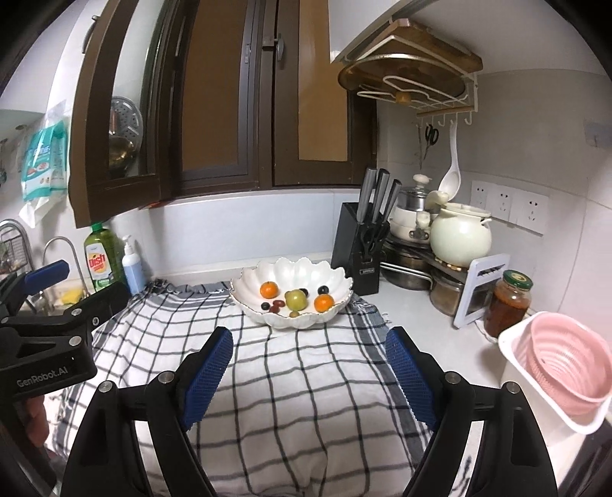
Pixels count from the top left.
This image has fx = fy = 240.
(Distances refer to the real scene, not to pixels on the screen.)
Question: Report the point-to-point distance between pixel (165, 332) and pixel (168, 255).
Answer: 260 mm

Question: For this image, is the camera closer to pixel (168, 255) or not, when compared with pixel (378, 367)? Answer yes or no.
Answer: no

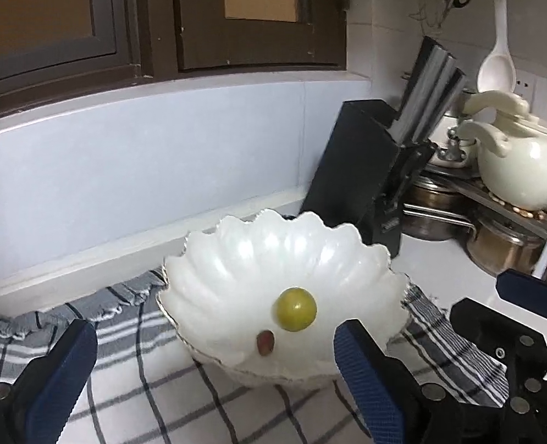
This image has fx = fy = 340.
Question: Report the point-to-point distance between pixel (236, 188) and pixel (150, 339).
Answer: 259 mm

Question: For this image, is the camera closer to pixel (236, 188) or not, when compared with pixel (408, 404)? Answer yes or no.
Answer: no

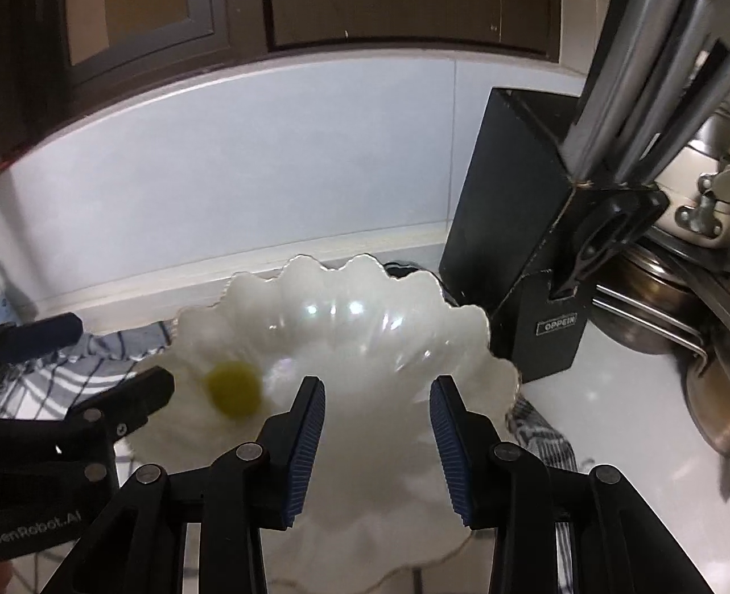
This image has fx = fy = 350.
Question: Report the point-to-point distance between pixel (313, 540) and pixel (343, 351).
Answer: 170 mm

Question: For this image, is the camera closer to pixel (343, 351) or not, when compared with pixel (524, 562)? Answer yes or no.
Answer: no

